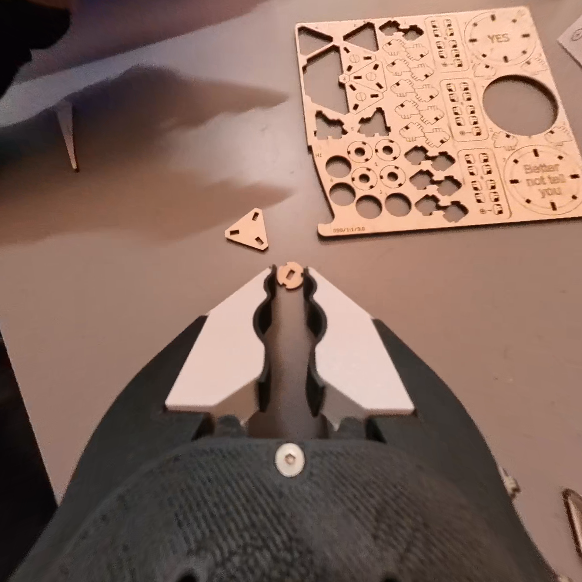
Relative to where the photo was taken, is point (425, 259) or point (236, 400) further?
point (425, 259)

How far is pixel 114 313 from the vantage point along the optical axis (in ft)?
0.497

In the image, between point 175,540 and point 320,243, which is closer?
point 175,540

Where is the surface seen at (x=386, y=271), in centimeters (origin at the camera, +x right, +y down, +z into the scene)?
(6.1, -1.3, 15.7)

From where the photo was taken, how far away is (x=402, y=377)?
71mm

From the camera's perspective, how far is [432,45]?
19.1 cm

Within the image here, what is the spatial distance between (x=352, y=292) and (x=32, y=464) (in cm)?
21.1

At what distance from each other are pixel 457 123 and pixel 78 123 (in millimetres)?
277

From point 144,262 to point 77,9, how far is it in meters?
0.233

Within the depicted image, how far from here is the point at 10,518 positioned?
0.130 metres

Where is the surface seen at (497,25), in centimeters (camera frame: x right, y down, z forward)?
(16.5, -21.2, 19.5)

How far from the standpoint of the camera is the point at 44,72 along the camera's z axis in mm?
188

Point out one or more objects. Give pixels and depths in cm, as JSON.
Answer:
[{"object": "small round wooden disc", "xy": [290, 276], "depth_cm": 15.7}, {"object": "grey table", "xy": [409, 315], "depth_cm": 15.1}]

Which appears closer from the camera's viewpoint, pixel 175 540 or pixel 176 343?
pixel 175 540

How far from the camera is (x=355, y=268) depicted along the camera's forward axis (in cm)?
15.7

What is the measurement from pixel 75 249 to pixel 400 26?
29.5 centimetres

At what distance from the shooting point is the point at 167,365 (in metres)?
0.075

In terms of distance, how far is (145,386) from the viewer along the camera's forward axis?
0.224ft
